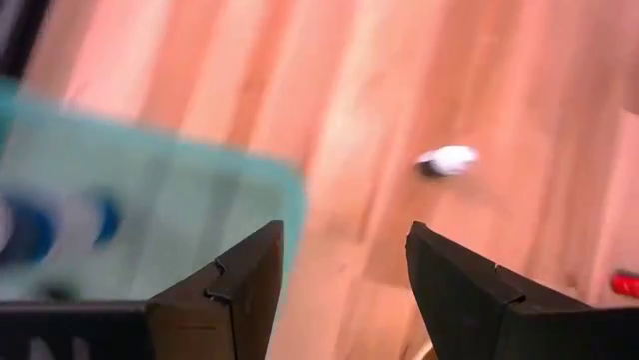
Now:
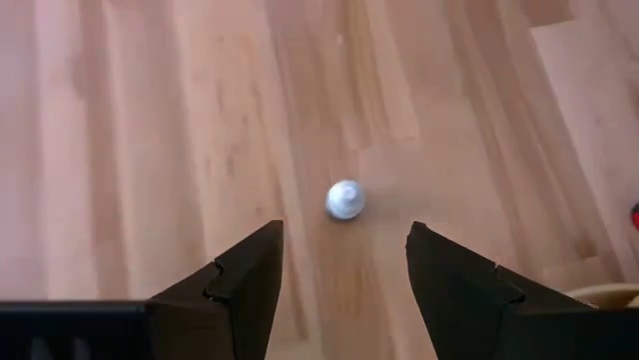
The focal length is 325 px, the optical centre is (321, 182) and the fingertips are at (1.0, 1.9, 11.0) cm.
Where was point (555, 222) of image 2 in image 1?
[563, 254]
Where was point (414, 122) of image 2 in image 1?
[510, 134]
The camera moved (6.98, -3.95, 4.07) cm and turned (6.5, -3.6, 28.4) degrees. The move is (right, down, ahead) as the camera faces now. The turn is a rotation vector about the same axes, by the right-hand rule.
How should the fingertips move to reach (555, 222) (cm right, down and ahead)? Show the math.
Match in image 1: (563, 254)
Lens distortion: small
Corrected for the turn = (563, 254) rotated by (-6.5, 3.6, -28.4) degrees = (613, 158)
Shift in y = 158 - 222 = -64 px
Pixels from centre = 158 - 182 = -24 px
Depth = (focal length × move down - pixels from centre × move ahead) / shift = (325 × (-3.95) - (-24) × 4.07) / (-64) = (-1283.75 - (-97.68)) / (-64) = -1186.07 / (-64) = 18.5 cm
Right of the camera ≈ 13.5 cm
Down from the camera ≈ 2.3 cm
Offset = (right, down, depth) - fingertips = (13.5, 2.3, 18.5) - (1.0, 1.9, 11.0) = (12.5, 0.4, 7.5) cm
Between the fingers? no
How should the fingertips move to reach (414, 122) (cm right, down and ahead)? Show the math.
Match in image 1: (510, 134)
Lens distortion: small
Corrected for the turn = (510, 134) rotated by (-6.5, 3.6, -28.4) degrees = (494, 79)
Shift in x = 494 - 414 = 80 px
Pixels from centre = 494 - 321 = 173 px
Depth = (focal length × move right - pixels from centre × move ahead) / shift = (325 × 6.98 - 173 × 4.07) / 80 = (2268.5 - 704.11) / 80 = 1564.39 / 80 = 19.6 cm
Right of the camera = (x - centre x) × depth / focal length = (414 - 321) × 19.6 / 325 = 5.6 cm
Down from the camera = (y - centre y) × depth / focal length = (122 - 182) × 19.6 / 325 = -3.6 cm
Offset = (right, down, depth) - fingertips = (5.6, -3.6, 19.6) - (1.0, 1.9, 11.0) = (4.6, -5.5, 8.6) cm
Between the fingers? no
